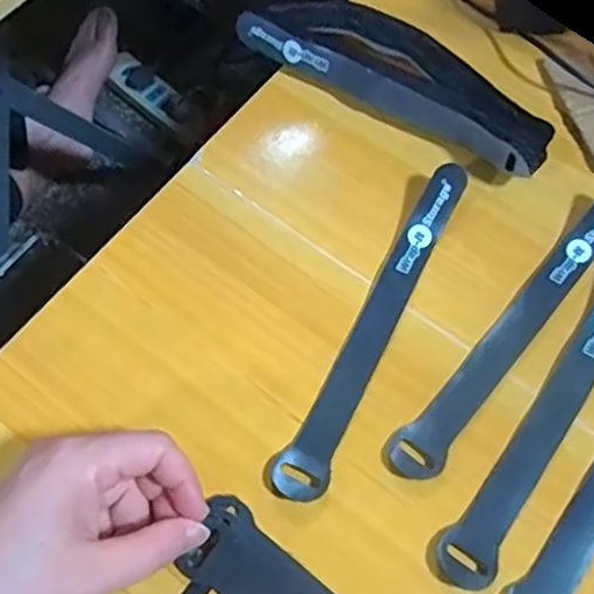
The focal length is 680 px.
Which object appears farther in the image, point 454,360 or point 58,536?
point 454,360

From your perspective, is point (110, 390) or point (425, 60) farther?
point (425, 60)

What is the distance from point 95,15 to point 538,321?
89.7 centimetres

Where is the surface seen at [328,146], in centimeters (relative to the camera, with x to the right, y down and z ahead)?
(2.0, -9.4, 42.9)

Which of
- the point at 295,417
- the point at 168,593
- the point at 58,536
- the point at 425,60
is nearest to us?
the point at 58,536

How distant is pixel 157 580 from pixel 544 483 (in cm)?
18.7

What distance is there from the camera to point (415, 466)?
1.080ft

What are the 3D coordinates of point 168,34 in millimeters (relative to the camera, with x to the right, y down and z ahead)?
(-209, -429, 1117)

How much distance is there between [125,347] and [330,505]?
132 millimetres

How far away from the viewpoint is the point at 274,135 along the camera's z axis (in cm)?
42.9

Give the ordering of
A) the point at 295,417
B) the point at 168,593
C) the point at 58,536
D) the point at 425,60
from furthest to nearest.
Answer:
1. the point at 425,60
2. the point at 295,417
3. the point at 168,593
4. the point at 58,536

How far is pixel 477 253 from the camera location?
0.39 metres

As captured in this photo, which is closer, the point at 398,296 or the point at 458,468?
the point at 458,468

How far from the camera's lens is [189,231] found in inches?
15.32

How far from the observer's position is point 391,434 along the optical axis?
1.107 feet

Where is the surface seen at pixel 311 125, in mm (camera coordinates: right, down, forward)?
(9, -108, 433)

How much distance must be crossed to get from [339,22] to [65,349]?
0.878 feet

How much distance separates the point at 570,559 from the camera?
31.3 centimetres

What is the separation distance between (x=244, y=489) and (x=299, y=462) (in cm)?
3.0

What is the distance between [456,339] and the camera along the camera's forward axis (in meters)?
0.36

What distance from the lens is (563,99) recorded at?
44.7 centimetres

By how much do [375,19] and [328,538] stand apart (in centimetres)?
31.8

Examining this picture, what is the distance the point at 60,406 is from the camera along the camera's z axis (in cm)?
33.9
